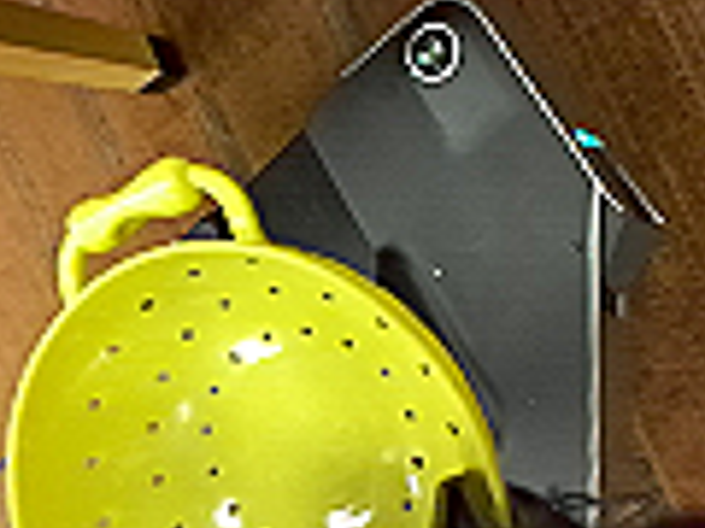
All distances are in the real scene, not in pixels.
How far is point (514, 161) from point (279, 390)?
0.395 m

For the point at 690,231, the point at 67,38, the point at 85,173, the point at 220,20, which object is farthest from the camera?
the point at 85,173

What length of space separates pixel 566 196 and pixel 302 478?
0.394 meters

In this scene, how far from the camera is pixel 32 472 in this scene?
138 millimetres

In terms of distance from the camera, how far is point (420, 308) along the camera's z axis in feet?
1.816

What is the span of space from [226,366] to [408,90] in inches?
17.34

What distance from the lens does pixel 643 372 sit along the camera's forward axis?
0.741 meters

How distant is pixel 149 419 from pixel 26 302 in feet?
5.190

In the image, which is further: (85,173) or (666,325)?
(85,173)

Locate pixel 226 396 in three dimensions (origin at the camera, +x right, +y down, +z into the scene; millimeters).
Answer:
(-37, 39, 160)

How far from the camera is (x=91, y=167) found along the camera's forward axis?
1251 millimetres

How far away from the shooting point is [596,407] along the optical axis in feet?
1.546

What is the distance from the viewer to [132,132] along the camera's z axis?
1.154 meters

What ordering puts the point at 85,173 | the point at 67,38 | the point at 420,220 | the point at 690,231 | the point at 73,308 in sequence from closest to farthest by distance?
the point at 73,308
the point at 420,220
the point at 690,231
the point at 67,38
the point at 85,173

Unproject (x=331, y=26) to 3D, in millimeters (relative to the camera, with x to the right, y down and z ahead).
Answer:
(-32, -390, 874)

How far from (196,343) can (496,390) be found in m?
0.419

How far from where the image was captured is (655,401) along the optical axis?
29.47 inches

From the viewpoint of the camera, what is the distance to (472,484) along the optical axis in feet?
0.398

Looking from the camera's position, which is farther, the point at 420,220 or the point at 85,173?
the point at 85,173

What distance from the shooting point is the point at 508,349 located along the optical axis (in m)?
0.511

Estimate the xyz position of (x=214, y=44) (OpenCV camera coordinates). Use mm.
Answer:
(-249, -404, 995)

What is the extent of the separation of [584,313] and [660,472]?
48.2 cm
